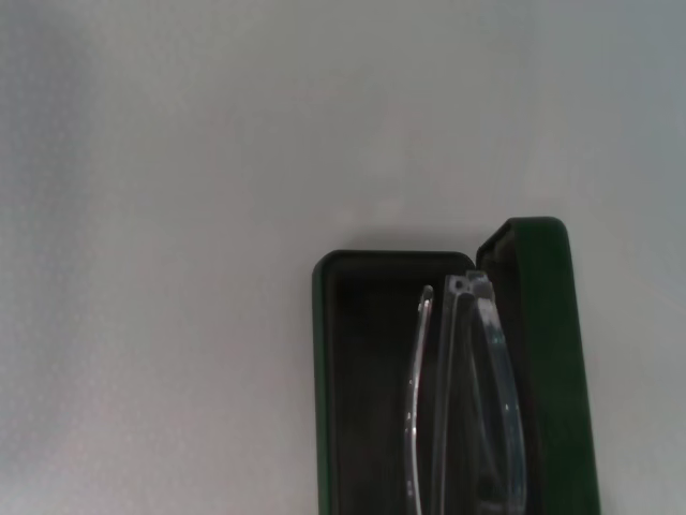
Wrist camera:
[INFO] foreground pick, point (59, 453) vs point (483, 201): Point (59, 453).
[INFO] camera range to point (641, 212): 32.2 centimetres.
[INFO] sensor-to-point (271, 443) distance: 23.6 centimetres.
